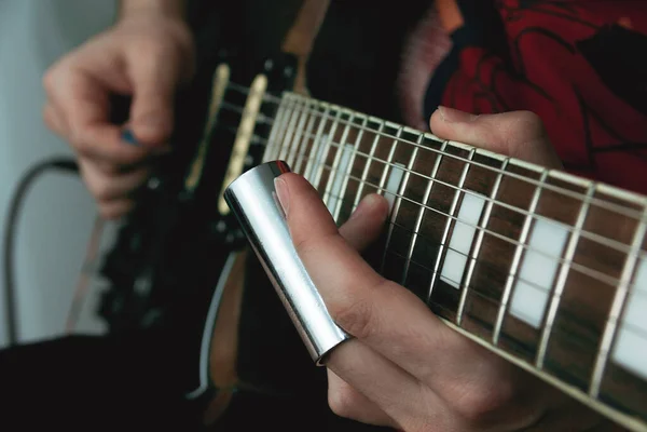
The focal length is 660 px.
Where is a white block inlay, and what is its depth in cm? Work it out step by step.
Pixel: (538, 271)
Endpoints: (524, 321), (552, 221)
Size in pixels = √((552 − 524)² + (321 − 221)²) = 104 px
True size ≈ 3.5 cm
Distance from the camera = focal length × true size ÷ size in pixels = 660 × 3.5 ÷ 104 = 22.2 cm
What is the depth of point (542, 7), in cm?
33.3
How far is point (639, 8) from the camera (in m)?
0.308
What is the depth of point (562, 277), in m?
0.219
